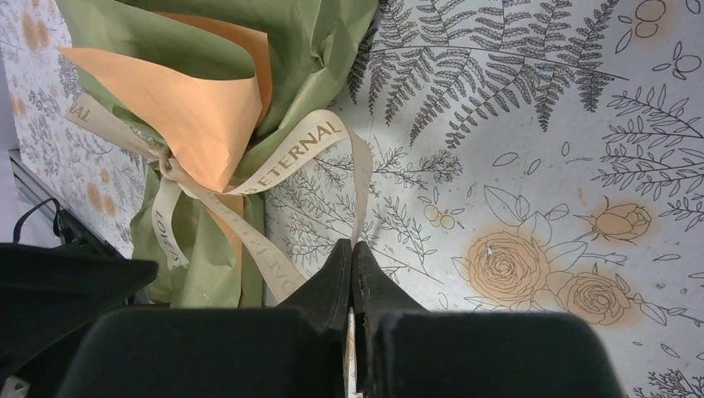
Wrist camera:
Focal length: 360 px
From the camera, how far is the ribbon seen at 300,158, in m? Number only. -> 0.205
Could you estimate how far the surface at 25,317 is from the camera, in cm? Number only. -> 18.8
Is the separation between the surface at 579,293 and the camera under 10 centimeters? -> No.
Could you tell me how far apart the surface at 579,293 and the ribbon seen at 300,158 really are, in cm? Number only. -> 15.9
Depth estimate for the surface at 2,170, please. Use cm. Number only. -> 63.1
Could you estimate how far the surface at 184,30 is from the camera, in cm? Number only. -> 15.7
